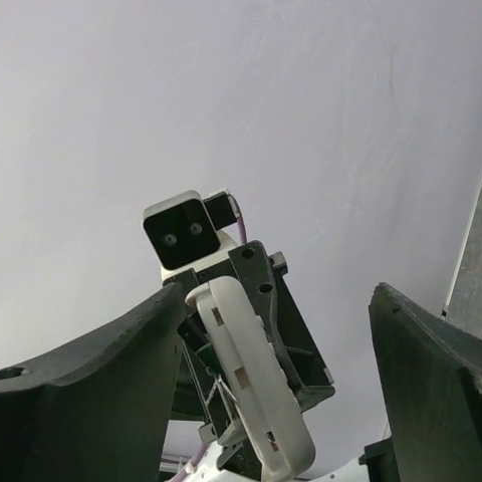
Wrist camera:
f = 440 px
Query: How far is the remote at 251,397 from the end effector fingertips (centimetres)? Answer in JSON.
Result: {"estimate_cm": 4.8}
